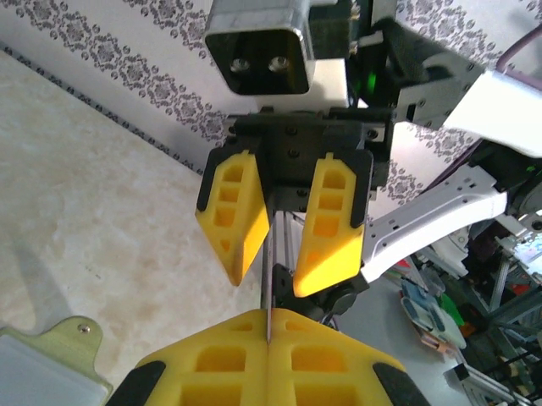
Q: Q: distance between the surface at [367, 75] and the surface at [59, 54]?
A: 62.0 centimetres
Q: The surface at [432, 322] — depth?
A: 71.9 centimetres
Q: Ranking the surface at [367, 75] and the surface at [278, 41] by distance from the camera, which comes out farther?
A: The surface at [367, 75]
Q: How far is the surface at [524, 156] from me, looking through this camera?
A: 38.0 centimetres
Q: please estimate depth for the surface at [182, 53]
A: 61.5 centimetres
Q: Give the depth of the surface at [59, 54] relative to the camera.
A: 61.9 centimetres
